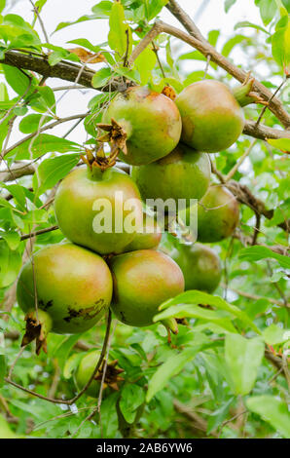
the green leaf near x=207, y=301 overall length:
6.9 cm
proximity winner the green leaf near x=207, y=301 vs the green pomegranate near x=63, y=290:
the green leaf
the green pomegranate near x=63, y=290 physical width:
7.4 cm
